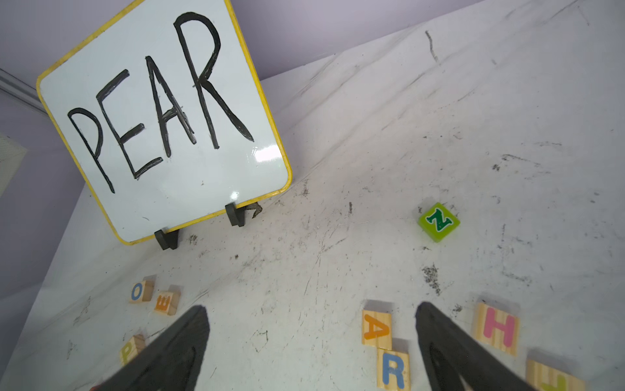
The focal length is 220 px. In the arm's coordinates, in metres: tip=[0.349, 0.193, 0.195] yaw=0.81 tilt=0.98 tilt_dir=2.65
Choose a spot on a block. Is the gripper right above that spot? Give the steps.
Block: pixel (376, 329)
Spot straight below the gripper: (367, 312)
Gap right in the picture ~ 0.007 m
Gap up in the picture ~ -0.014 m
Picture right, in the arm's axes = (cos(yaw), sin(yaw)) = (cos(0.81), sin(0.81)) = (0.689, 0.724)
Picture up, in the arm's axes = (-sin(yaw), cos(yaw)) = (-0.724, 0.689)
Move = gap right * picture right + gap up * picture up = 0.007 * (0.689, 0.724) + (-0.014) * (-0.724, 0.689) = (0.015, -0.005) m
Goal = tip + move = (0.349, 0.193) + (0.015, -0.005) = (0.364, 0.188) m
Distance to move = sqrt(0.015**2 + (-0.005)**2) = 0.016 m
Lined up (within 0.02 m)? 0.016 < 0.02, so yes
